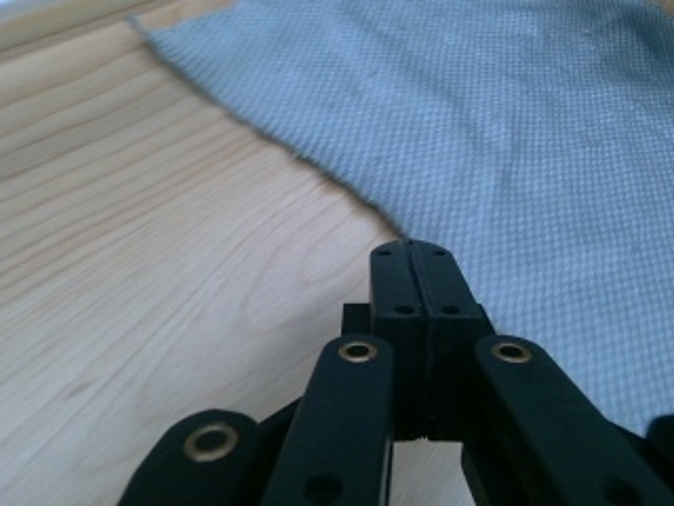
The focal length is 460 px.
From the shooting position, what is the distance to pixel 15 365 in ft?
0.369

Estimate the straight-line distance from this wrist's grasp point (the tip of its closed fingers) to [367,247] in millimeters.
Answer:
31

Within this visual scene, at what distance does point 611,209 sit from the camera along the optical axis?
0.160m

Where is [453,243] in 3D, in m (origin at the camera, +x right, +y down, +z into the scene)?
(0.035, -0.003, 0.136)

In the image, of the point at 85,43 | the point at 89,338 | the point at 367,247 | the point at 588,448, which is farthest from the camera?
the point at 85,43

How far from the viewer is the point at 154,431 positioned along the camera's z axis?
0.354 feet

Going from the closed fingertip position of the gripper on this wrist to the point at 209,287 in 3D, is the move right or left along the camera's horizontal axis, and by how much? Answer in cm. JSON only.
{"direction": "left", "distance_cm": 5.1}

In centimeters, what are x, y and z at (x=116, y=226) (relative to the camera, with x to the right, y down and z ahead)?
(-6.3, -0.8, 13.5)

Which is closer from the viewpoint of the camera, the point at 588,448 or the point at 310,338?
the point at 588,448

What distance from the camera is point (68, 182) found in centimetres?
14.1

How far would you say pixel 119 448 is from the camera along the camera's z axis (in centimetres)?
10.7

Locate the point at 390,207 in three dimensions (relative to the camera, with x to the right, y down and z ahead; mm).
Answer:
(18, -15, 147)

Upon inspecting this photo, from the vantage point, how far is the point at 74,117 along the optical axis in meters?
0.155

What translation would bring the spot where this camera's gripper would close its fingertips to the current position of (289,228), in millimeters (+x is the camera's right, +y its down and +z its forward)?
(-30, -15, 29)

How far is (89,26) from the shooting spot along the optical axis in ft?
0.590

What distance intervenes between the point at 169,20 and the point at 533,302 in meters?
0.178

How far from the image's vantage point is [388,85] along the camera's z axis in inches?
7.10

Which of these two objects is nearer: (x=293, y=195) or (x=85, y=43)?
(x=293, y=195)

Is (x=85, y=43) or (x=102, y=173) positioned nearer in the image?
(x=102, y=173)

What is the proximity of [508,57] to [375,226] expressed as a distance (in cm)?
11.7

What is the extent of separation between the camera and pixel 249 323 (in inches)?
4.88

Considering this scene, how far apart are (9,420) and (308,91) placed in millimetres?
135

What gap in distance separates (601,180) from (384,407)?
5.94 inches

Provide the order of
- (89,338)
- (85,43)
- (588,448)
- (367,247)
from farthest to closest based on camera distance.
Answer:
(85,43) > (367,247) > (89,338) > (588,448)

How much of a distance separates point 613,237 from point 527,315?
0.176 feet

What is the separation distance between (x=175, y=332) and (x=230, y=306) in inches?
0.59

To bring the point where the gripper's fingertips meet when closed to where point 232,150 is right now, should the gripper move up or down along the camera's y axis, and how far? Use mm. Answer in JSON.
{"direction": "up", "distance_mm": 42}
